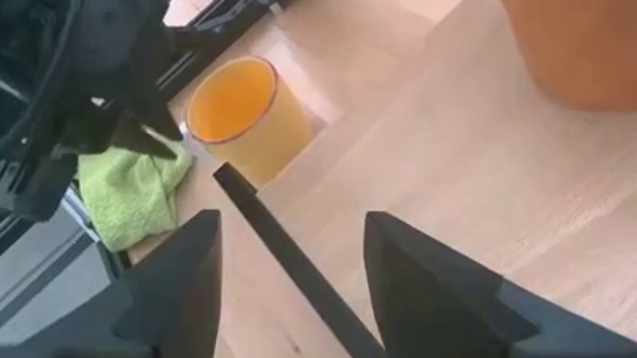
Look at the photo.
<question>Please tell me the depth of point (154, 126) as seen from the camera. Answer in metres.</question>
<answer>0.343 m</answer>
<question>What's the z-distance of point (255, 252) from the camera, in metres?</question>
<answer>0.463 m</answer>
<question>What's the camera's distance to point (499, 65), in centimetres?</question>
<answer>27.3 cm</answer>
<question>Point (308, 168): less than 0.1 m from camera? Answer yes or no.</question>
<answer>no</answer>
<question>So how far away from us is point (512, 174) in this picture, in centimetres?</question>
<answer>24.2 cm</answer>
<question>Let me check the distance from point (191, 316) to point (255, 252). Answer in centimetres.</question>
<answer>39.7 cm</answer>
